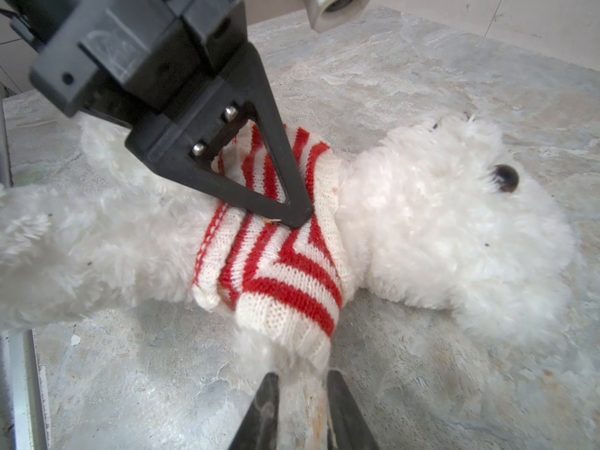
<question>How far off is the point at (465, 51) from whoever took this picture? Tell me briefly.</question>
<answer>Depth: 43.4 cm.</answer>
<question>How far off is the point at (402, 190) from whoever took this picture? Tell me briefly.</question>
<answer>Maybe 14.0 cm.</answer>
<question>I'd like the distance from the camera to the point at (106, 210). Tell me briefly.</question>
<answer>I'd estimate 12.8 cm.</answer>
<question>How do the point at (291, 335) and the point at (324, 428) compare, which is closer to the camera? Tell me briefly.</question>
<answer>The nearer one is the point at (291, 335).</answer>
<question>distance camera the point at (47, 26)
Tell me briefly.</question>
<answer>It's roughly 9.9 cm from the lens.</answer>
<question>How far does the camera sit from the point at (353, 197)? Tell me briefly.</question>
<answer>Estimated at 14.7 cm.</answer>
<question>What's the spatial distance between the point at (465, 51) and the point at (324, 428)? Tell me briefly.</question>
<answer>Close to 53.9 cm.</answer>
